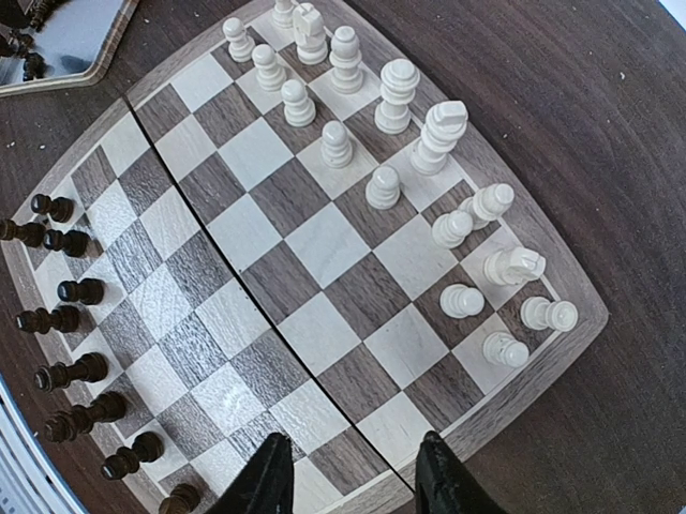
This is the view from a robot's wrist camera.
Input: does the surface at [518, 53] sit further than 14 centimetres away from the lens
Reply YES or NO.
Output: YES
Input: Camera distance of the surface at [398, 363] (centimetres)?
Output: 16.5 centimetres
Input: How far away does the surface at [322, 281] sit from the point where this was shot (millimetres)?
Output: 170 millimetres
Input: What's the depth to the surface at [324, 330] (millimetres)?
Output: 167 millimetres
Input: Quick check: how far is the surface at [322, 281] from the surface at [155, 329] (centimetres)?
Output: 9.2 centimetres
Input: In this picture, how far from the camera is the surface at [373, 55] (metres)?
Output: 0.183 metres
